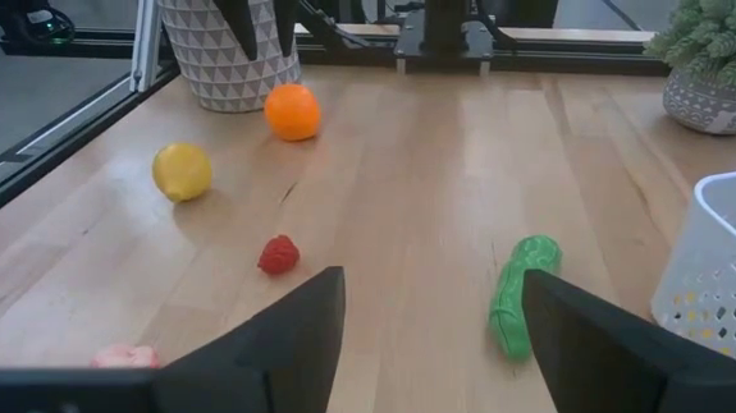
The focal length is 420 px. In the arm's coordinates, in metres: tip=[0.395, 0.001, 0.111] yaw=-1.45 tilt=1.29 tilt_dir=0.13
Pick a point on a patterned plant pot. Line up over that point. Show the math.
Patterned plant pot: at (716, 109)
Spot straight below the gripper: below the picture
Error right in the picture ~ 0.287 m
Error up in the picture ~ 0.298 m
Picture right, in the arm's axes = (cos(yaw), sin(yaw)) = (cos(-1.45), sin(-1.45)) = (0.121, -0.993)
Picture up, in the arm's axes = (-sin(yaw), cos(yaw)) = (0.993, 0.121)
Move = error right * picture right + error up * picture up = 0.287 * (0.121, -0.993) + 0.298 * (0.993, 0.121) = (0.331, -0.249) m
New position = tip + move = (0.395, 0.001) + (0.331, -0.249) = (0.726, -0.248) m
Distance to move = sqrt(0.331**2 + (-0.249)**2) = 0.414 m
Lined up before the move (within 0.02 m)? 0.414 >= 0.02, so no
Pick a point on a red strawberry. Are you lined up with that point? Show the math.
Red strawberry: at (280, 253)
Spot straight below the gripper: below the picture
Error right in the picture ~ -0.086 m
Error up in the picture ~ 0.130 m
Picture right, in the arm's axes = (cos(yaw), sin(yaw)) = (cos(-1.45), sin(-1.45)) = (0.121, -0.993)
Picture up, in the arm's axes = (-sin(yaw), cos(yaw)) = (0.993, 0.121)
Move = error right * picture right + error up * picture up = -0.086 * (0.121, -0.993) + 0.130 * (0.993, 0.121) = (0.119, 0.101) m
New position = tip + move = (0.395, 0.001) + (0.119, 0.101) = (0.514, 0.102) m
Distance to move = sqrt(0.119**2 + 0.101**2) = 0.156 m
Lined up (within 0.02 m)? 0.156 >= 0.02, so no
